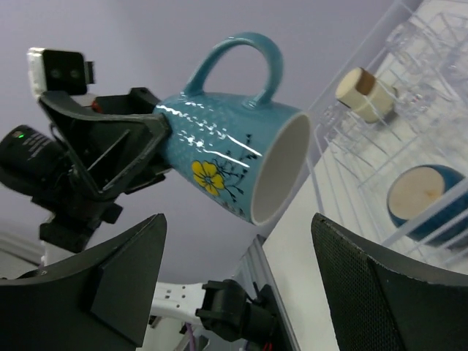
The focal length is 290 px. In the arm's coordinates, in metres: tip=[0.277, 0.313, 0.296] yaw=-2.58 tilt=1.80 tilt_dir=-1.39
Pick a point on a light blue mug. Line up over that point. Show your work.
Light blue mug: at (239, 146)
Spot straight below the gripper: right of the picture
Offset right in the picture ≈ 0.026 m, ignoring height (the point only appears left of the landing spot because of the viewpoint)
Offset up in the picture ≈ 0.022 m
Picture right, in the arm's axes = (cos(yaw), sin(yaw)) = (cos(-2.58), sin(-2.58)) = (-0.846, -0.533)
Picture up, in the arm's axes = (-sin(yaw), cos(yaw)) = (0.533, -0.846)
Move = offset right × picture right + offset up × picture up = 0.026 × (-0.846, -0.533) + 0.022 × (0.533, -0.846) = (-0.010, -0.032) m
New position = tip + move = (0.277, 0.313) + (-0.010, -0.032) = (0.267, 0.281) m
Length of the move = √((-0.010)² + (-0.032)²) = 0.034 m
Lined up already (within 0.02 m)? 0.034 ≥ 0.02, so no
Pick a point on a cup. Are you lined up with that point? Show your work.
Cup: at (423, 184)
Spot straight below the gripper: right of the picture
Offset right in the picture ≈ 0.059 m, ignoring height (the point only appears left of the landing spot because of the viewpoint)
Offset up in the picture ≈ 0.138 m
Picture right, in the arm's axes = (cos(yaw), sin(yaw)) = (cos(-2.58), sin(-2.58)) = (-0.846, -0.533)
Picture up, in the arm's axes = (-sin(yaw), cos(yaw)) = (0.533, -0.846)
Move = offset right × picture right + offset up × picture up = 0.059 × (-0.846, -0.533) + 0.138 × (0.533, -0.846) = (0.024, -0.148) m
New position = tip + move = (0.277, 0.313) + (0.024, -0.148) = (0.301, 0.165) m
Length of the move = √(0.024² + (-0.148)²) = 0.150 m
Lined up (within 0.02 m)? 0.150 ≥ 0.02, so no
